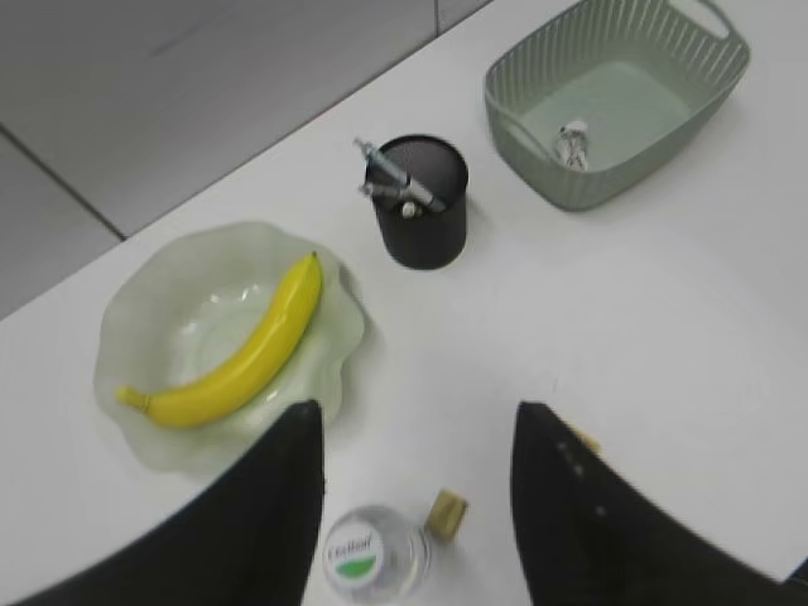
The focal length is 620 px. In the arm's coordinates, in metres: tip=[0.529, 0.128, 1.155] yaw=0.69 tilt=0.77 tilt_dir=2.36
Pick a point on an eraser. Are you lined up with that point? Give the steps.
Eraser: pixel (443, 510)
Going straight down, the gripper lands at: (456, 521)
Gap right in the picture ≈ -0.008 m
Gap up in the picture ≈ 0.007 m
Picture right, in the arm's axes = (cos(yaw), sin(yaw)) = (cos(0.69), sin(0.69)) = (0.771, 0.637)
Picture up, in the arm's axes = (-sin(yaw), cos(yaw)) = (-0.637, 0.771)
Move = gap right × picture right + gap up × picture up = -0.008 × (0.771, 0.637) + 0.007 × (-0.637, 0.771) = (-0.011, 0.000) m
New position = tip + move = (0.529, 0.128) + (-0.011, 0.000) = (0.518, 0.128) m
Length of the move = √((-0.011)² + 0.000²) = 0.011 m
Lined up (within 0.02 m)? 0.011 < 0.02, so yes
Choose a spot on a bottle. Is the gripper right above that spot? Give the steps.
Bottle: pixel (361, 556)
Going straight down, the gripper lands at: (456, 521)
Gap right in the picture ≈ -0.044 m
Gap up in the picture ≈ -0.021 m
Picture right, in the arm's axes = (cos(yaw), sin(yaw)) = (cos(0.69), sin(0.69)) = (0.771, 0.637)
Picture up, in the arm's axes = (-sin(yaw), cos(yaw)) = (-0.637, 0.771)
Move = gap right × picture right + gap up × picture up = -0.044 × (0.771, 0.637) + (-0.021) × (-0.637, 0.771) = (-0.021, -0.044) m
New position = tip + move = (0.529, 0.128) + (-0.021, -0.044) = (0.508, 0.084) m
Length of the move = √((-0.021)² + (-0.044)²) = 0.049 m
Lined up (within 0.02 m)? 0.049 ≥ 0.02, so no
